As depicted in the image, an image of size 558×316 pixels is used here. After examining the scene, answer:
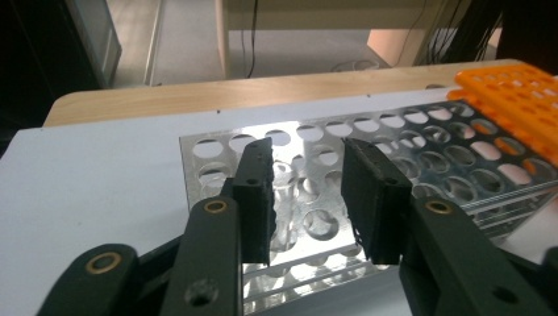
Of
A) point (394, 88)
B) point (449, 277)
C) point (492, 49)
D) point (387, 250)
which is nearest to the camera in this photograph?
point (449, 277)

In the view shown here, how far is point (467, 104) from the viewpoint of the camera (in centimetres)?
24.5

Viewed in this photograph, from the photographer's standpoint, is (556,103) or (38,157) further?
(556,103)

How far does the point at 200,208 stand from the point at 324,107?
30.3 cm

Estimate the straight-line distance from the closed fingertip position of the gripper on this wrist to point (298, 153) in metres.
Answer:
0.073

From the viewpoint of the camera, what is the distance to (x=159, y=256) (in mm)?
66

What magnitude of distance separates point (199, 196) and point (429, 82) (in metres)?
0.447

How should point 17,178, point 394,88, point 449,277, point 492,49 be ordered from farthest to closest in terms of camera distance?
point 492,49 → point 394,88 → point 17,178 → point 449,277

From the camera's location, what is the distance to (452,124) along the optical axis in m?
0.222

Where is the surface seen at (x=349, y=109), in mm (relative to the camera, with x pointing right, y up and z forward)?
(88, 60, 356)

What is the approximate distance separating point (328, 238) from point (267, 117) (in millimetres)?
212

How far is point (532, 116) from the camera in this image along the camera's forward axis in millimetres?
284

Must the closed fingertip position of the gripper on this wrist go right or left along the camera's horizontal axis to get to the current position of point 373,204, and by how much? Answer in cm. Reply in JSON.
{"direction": "right", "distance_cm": 1.8}

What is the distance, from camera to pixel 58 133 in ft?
0.955

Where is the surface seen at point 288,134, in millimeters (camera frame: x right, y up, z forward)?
(7, 16, 199)

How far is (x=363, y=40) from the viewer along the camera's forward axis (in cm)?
224.2

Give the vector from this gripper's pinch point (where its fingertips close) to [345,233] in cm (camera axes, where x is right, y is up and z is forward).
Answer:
(2.5, -3.1, 3.3)

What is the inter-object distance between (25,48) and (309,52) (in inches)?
60.97

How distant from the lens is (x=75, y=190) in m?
0.243

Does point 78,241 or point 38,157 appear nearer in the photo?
point 78,241

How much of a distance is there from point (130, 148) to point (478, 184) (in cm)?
29.3

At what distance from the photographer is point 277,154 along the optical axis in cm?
18.3

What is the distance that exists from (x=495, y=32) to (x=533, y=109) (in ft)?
4.339

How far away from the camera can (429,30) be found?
155.0 cm

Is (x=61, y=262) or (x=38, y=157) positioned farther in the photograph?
(x=38, y=157)

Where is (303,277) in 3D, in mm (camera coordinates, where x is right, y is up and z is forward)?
(14, -67, 159)

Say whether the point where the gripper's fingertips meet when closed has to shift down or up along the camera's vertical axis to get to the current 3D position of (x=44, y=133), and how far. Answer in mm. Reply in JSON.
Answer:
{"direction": "up", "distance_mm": 32}
